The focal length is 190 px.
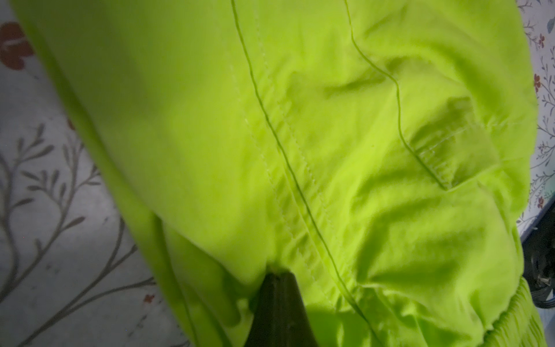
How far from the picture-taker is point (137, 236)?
3.24 inches

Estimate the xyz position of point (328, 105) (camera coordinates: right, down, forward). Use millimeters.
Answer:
(24, -30, 93)

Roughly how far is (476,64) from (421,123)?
0.052 meters

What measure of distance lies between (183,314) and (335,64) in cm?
13.1

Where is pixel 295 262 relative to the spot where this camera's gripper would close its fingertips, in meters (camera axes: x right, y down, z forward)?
(0.009, -0.007, 0.004)

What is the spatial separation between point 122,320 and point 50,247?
39mm

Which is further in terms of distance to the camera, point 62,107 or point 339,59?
point 339,59

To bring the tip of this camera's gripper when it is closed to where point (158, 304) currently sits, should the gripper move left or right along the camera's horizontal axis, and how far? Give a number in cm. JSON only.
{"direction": "left", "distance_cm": 5.3}

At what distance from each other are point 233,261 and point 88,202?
62 millimetres

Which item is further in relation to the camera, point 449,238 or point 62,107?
point 449,238

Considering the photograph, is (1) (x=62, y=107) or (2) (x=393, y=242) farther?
(2) (x=393, y=242)

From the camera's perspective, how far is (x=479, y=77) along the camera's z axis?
0.115 m

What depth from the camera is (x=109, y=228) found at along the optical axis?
0.260ft

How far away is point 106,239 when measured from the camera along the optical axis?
7.9cm

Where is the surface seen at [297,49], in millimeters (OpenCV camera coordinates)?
(9, -53, 89)

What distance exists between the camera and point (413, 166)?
0.341ft

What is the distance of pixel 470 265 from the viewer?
104 millimetres

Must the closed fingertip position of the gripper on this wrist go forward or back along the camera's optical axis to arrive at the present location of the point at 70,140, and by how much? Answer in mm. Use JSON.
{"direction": "back", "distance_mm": 22}

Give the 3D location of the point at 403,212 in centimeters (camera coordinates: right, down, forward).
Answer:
(6.6, 1.9, 10.2)

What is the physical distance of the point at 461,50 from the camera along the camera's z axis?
11.2 centimetres

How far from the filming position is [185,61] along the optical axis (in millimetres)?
76

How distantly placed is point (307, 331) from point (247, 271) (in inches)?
1.47

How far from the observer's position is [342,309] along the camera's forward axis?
110mm

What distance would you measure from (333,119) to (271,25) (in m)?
0.047

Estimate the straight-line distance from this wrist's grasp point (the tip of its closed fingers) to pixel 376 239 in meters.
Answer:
0.055
